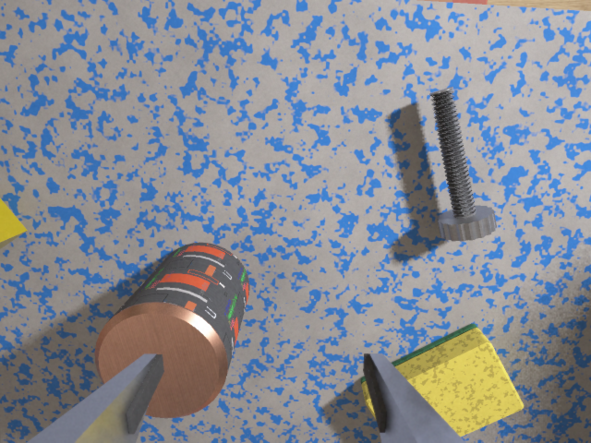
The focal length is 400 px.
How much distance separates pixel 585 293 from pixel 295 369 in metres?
0.247

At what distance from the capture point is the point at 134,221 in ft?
1.017

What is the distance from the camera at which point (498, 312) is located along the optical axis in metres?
0.327

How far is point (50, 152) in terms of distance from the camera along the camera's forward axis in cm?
29.6

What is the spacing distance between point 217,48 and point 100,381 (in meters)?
0.296

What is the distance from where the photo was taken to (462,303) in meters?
0.326

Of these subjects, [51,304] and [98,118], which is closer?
[98,118]

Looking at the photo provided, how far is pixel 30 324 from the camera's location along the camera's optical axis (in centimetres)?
33.5

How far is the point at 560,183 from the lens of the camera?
0.299 metres

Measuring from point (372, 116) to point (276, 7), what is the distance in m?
0.099

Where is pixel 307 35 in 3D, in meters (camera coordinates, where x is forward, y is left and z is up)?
(0.273, -0.008, 0.128)

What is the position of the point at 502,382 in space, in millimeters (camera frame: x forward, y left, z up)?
(309, -161, -125)

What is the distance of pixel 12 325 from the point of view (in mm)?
335

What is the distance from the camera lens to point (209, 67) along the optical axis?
27.9cm

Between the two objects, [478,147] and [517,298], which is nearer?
[478,147]

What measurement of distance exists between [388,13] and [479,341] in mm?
250
